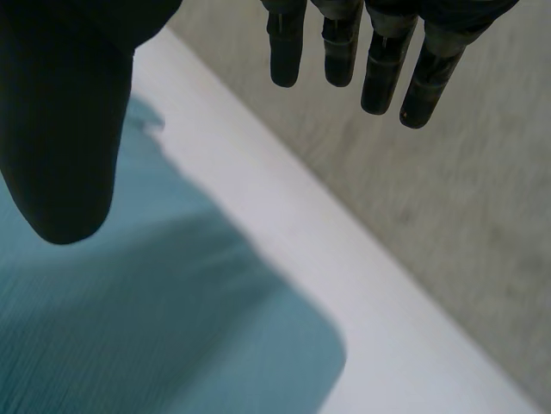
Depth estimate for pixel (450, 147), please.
~0.571 meters
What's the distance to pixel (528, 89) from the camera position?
~0.513 meters
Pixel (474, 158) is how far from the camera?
~0.556 meters
